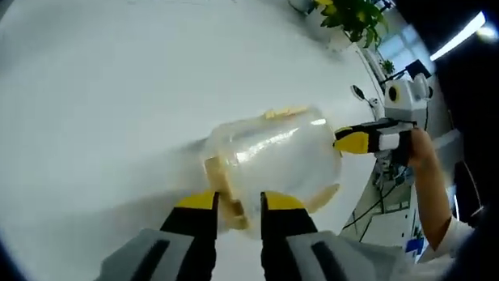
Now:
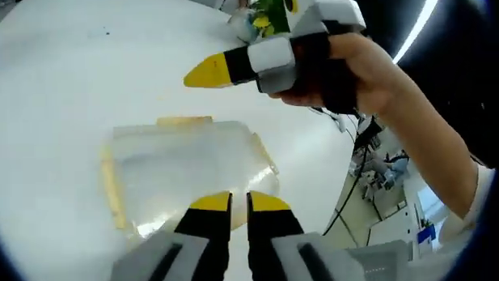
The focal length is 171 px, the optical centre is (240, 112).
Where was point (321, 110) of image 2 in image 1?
[362, 95]
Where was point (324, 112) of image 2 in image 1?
[365, 98]
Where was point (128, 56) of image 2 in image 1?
[180, 22]
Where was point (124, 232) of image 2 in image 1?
hidden
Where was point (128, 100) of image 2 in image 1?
[187, 79]
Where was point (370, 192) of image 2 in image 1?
[381, 180]
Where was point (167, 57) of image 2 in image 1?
[225, 25]
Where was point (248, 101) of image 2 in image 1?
[305, 82]
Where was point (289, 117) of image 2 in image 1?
[338, 102]
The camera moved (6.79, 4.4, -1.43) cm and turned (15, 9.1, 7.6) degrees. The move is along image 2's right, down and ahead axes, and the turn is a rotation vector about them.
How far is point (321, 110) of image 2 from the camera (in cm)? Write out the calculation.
In image 1: (362, 95)
Lens distortion: too large to triangulate
Depth by eye ~ 73.8 cm
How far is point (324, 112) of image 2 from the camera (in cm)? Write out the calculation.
In image 1: (365, 98)
Lens distortion: too large to triangulate
Depth by eye ~ 74.8 cm
